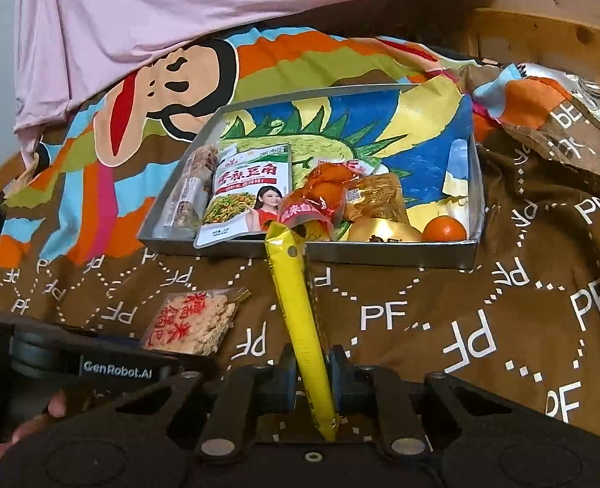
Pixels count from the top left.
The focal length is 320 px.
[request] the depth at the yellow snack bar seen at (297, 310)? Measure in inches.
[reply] Approximately 4.0 in.
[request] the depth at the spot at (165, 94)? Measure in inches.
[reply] Approximately 20.0 in.
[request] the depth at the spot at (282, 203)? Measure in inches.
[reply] Approximately 11.0 in.
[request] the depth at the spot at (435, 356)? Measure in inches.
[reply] Approximately 6.5 in.
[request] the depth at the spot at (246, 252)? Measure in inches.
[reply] Approximately 11.9 in.
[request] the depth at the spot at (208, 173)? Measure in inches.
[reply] Approximately 15.1 in.
